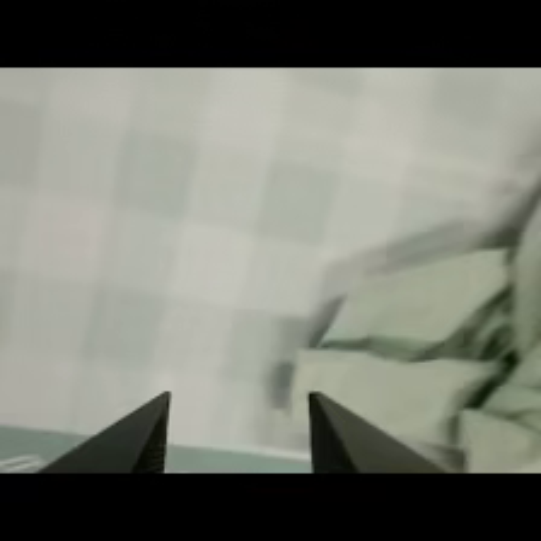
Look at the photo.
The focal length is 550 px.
Q: Where along the depth axis is the point at <194, 394>, counting from the camera?
A: about 12.7 in
Q: What's the camera's distance to the point at <419, 114>?
A: about 12.7 in
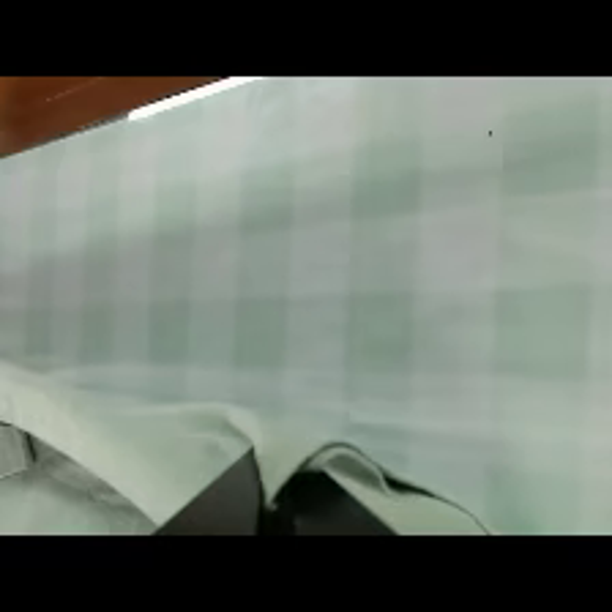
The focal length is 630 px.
Q: Where along the depth axis is the point at <293, 271>, counting from the camera?
A: about 14.1 in
Q: What's the camera's distance to the point at <542, 364>?
A: about 10.6 in
